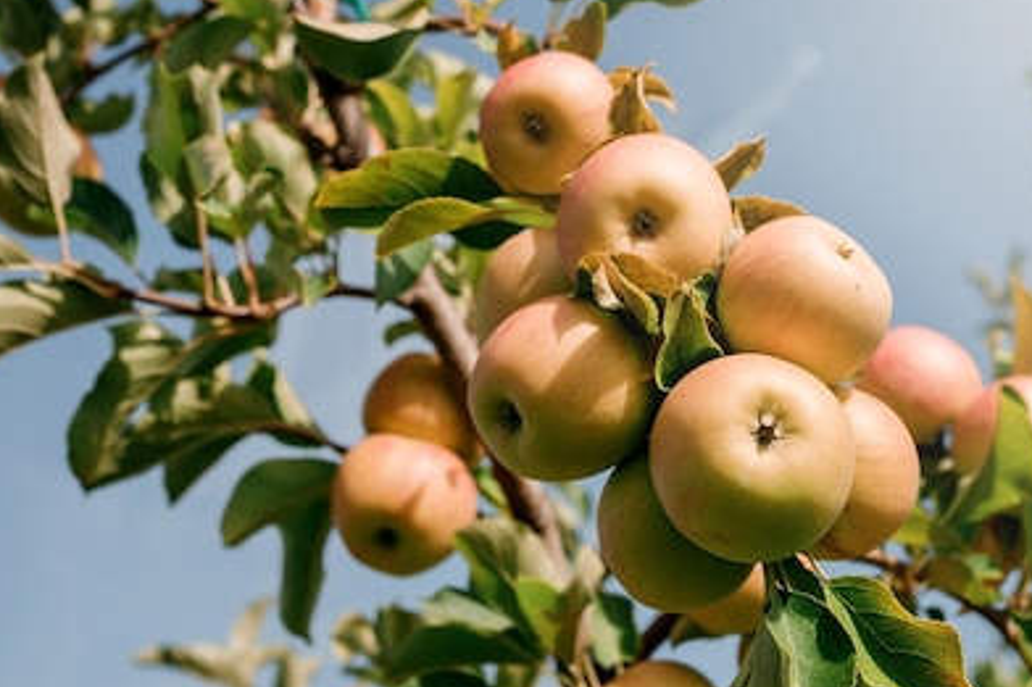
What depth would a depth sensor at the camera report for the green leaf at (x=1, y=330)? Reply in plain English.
The camera is 26.2 inches from the green leaf at (x=1, y=330).
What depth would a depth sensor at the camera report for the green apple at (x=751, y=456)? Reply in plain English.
The camera is 16.9 inches from the green apple at (x=751, y=456).
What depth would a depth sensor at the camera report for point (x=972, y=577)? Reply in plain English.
The camera is 24.8 inches from point (x=972, y=577).
